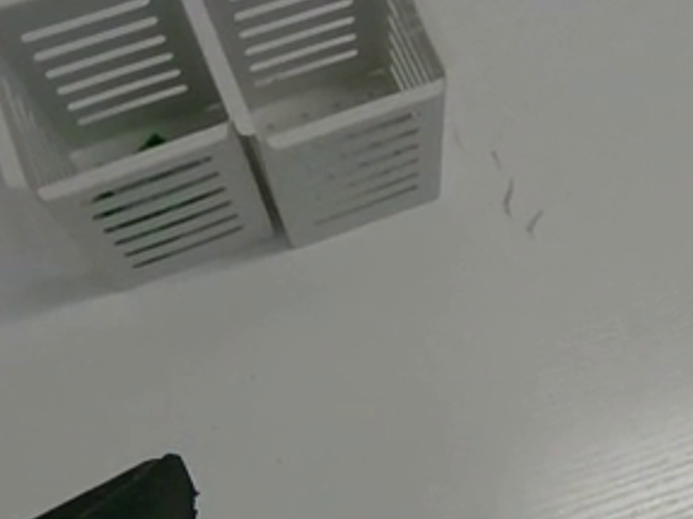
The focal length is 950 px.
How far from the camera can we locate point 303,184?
1.301 ft

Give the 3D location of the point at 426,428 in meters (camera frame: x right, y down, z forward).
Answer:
(0.036, 0.075, 0.417)

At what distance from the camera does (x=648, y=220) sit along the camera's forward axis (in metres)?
0.447

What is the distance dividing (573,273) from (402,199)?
8.7cm

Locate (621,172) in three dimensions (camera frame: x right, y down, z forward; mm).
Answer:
(135, -43, 458)

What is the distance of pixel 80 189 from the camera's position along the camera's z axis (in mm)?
352

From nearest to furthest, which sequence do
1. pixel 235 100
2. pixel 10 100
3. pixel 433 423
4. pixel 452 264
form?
pixel 235 100
pixel 10 100
pixel 433 423
pixel 452 264

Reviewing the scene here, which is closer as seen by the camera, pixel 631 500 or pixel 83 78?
pixel 631 500

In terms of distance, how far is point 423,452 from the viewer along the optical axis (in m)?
0.413

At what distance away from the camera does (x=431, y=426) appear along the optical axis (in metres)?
0.417

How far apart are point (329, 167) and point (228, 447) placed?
13.0cm

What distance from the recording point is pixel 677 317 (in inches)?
16.86

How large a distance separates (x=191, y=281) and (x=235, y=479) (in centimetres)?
9.4

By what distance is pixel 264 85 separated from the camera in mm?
464

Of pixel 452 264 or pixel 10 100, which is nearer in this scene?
pixel 10 100

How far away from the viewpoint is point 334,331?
0.436m

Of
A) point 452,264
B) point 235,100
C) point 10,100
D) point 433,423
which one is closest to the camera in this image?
point 235,100

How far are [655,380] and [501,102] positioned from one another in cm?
15.8

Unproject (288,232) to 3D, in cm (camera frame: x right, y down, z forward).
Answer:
(-2.4, -1.1, 43.3)

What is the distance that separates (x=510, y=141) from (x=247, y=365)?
16.7 cm

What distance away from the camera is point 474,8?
497mm

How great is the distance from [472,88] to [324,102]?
0.239 feet

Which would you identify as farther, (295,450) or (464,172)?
(464,172)
